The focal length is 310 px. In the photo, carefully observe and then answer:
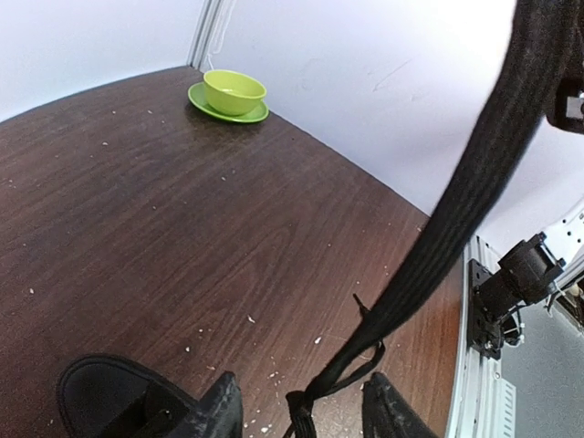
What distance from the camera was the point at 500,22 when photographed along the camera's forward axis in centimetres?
36.8

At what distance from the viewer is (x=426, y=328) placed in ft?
1.161

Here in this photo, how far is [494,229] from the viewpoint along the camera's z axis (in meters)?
0.578

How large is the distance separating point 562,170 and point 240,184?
23.74 inches

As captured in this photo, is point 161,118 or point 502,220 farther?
point 502,220

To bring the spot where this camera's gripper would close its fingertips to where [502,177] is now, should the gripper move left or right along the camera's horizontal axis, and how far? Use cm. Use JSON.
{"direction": "right", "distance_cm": 3.2}

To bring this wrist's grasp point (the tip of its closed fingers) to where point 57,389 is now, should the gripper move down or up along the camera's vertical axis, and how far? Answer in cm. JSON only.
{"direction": "down", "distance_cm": 5.2}

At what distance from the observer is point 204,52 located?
2.045 feet

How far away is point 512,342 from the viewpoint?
39.6 cm

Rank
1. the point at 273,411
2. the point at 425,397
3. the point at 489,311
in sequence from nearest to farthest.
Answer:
the point at 273,411 → the point at 425,397 → the point at 489,311

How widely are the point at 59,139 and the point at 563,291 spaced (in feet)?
3.251

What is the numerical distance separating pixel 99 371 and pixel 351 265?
0.982ft

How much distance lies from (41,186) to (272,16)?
20.91 inches

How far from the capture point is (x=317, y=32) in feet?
1.705

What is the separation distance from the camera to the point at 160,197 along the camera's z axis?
325 millimetres

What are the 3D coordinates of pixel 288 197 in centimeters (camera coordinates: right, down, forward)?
(-1.5, -4.2, 41.8)

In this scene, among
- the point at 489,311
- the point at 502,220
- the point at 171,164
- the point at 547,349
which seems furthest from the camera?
the point at 502,220

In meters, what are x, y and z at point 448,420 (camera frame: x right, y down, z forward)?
(0.166, 0.215, 0.270)

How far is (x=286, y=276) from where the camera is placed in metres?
0.327

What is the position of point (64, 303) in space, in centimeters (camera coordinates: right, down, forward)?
(-20.0, 6.4, 20.3)

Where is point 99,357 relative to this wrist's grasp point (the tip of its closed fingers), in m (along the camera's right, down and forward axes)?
(-0.132, 0.032, 0.067)

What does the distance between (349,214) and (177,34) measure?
0.525 metres

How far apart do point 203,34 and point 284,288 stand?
0.611m

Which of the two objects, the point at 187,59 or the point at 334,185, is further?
the point at 187,59

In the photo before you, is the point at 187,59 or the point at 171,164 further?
the point at 187,59

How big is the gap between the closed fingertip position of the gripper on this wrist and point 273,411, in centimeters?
16.4

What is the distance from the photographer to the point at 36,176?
263mm
